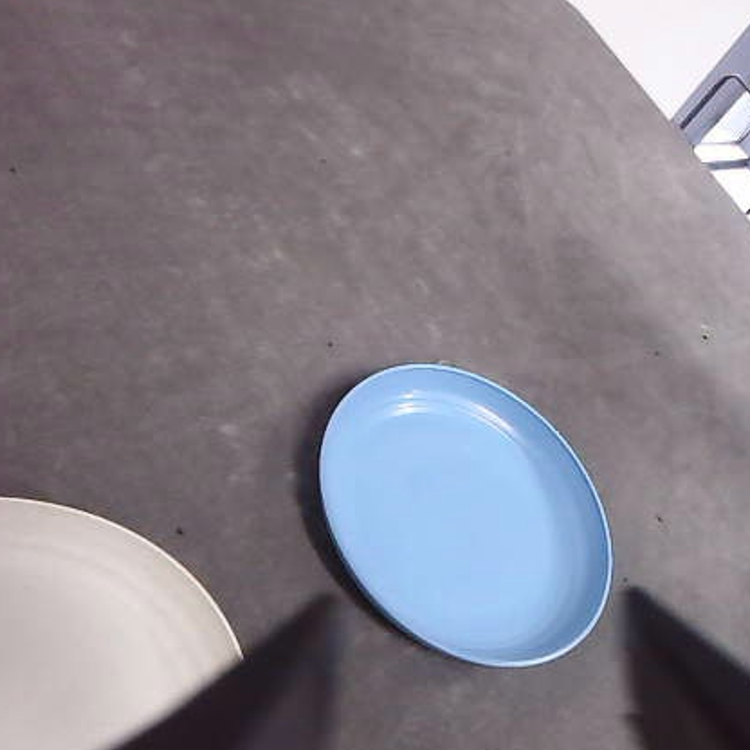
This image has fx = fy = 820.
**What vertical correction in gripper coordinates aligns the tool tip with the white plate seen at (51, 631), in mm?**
It's 135 mm down.

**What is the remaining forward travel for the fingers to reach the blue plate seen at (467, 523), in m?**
0.339 m.

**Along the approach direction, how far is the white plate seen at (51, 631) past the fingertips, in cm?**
It's 18.8 cm.

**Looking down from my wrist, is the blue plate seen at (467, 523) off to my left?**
yes

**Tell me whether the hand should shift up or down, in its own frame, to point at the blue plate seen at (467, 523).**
It's down.

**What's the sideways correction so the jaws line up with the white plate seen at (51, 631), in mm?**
Roughly 183 mm left.

